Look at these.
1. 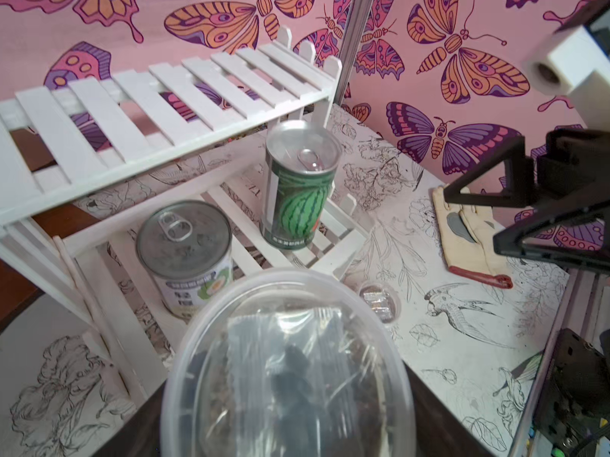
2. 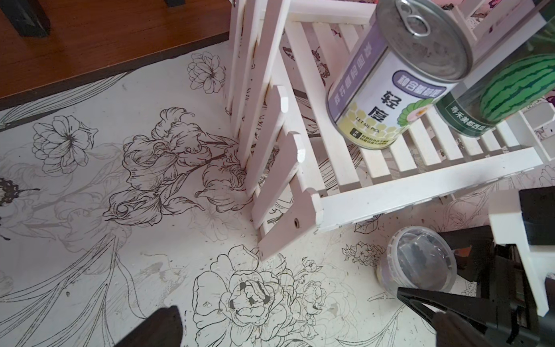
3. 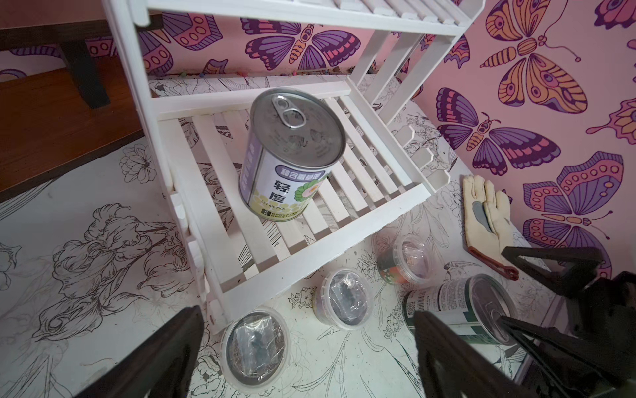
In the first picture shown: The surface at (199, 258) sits 202 millimetres from the camera.
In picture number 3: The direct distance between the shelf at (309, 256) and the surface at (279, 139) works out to 99 millimetres.
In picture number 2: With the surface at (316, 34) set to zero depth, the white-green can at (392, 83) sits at -100 millimetres.
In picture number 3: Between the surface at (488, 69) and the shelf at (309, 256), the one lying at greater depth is the surface at (488, 69).
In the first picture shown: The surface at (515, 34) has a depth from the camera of 499 millimetres.
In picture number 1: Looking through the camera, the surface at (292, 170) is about 221 millimetres away.
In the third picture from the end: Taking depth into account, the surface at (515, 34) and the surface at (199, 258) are 678 millimetres apart.
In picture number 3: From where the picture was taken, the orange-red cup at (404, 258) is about 338 millimetres away.
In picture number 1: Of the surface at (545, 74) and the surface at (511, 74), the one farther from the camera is the surface at (511, 74).
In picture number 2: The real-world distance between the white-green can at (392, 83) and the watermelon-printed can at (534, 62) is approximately 125 millimetres.
